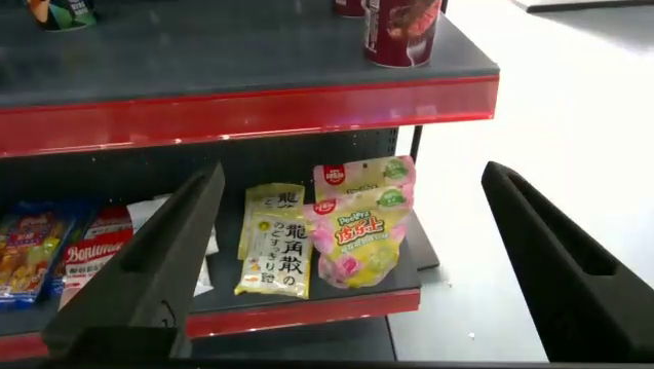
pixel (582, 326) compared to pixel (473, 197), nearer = pixel (582, 326)
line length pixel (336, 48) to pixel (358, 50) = 2.4 cm
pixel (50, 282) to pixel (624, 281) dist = 82.2 cm
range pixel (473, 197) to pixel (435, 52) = 143.2 cm
